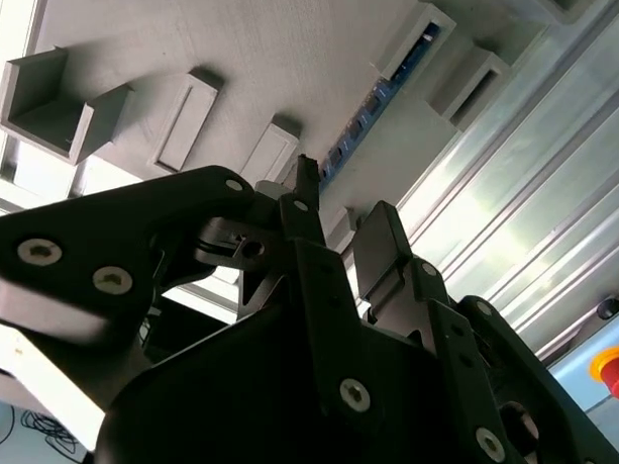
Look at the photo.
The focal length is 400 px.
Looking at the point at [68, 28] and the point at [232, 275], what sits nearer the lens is the point at [68, 28].
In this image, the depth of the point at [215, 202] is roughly 101 mm.
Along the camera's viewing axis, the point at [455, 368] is 83 mm out.
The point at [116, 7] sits 189 mm from the camera.
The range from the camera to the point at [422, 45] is 174 mm.
